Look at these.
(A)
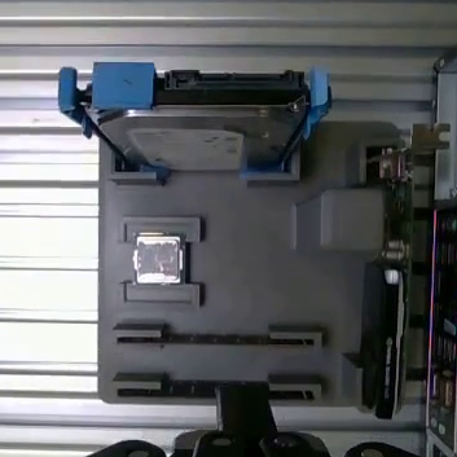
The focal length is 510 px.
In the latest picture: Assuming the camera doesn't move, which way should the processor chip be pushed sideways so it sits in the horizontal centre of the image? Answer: Right
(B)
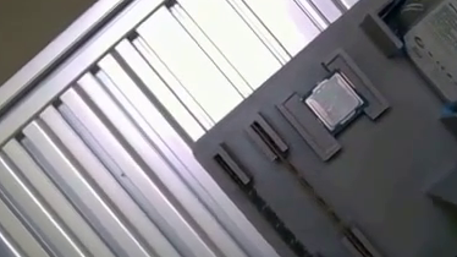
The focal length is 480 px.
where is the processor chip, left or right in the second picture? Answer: Right
